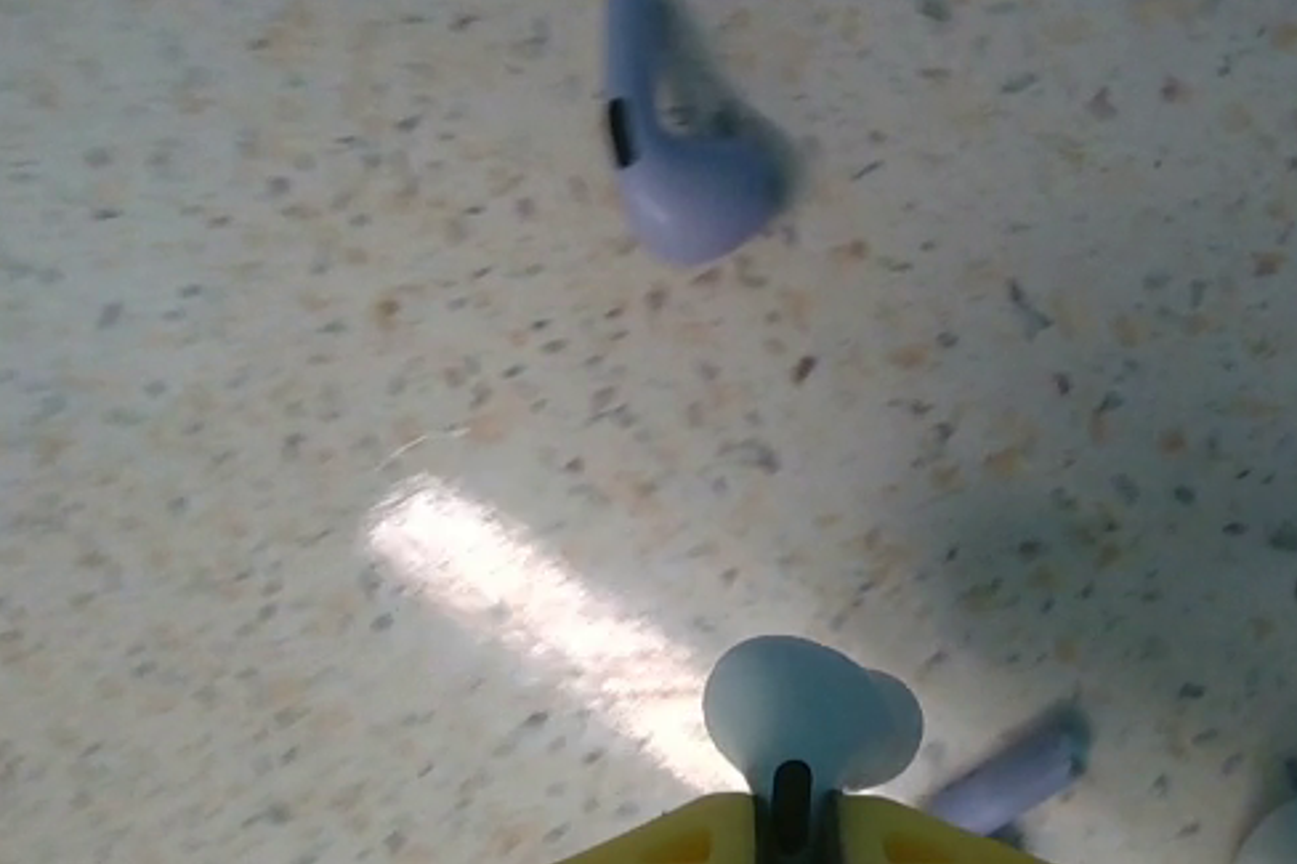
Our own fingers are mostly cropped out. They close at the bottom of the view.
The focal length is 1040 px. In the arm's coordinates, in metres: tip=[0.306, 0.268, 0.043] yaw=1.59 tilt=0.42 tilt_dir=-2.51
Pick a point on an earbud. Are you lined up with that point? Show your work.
Earbud: pixel (700, 195)
Spot straight below the gripper: (798, 851)
Offset right in the picture: about -0.016 m
Offset up in the picture: about 0.061 m
Picture right, in the arm's axes = (cos(yaw), sin(yaw)) = (cos(1.59), sin(1.59)) = (-0.019, 1.000)
Picture up, in the arm's axes = (-sin(yaw), cos(yaw)) = (-1.000, -0.019)
Move = offset right * picture right + offset up * picture up = -0.016 * (-0.019, 1.000) + 0.061 * (-1.000, -0.019) = (-0.061, -0.017) m
Goal = tip + move = (0.306, 0.268) + (-0.061, -0.017) = (0.245, 0.251) m
Distance to move = sqrt((-0.061)^2 + (-0.017)^2) = 0.063 m
Lined up (within 0.02 m)? 0.063 >= 0.02, so no
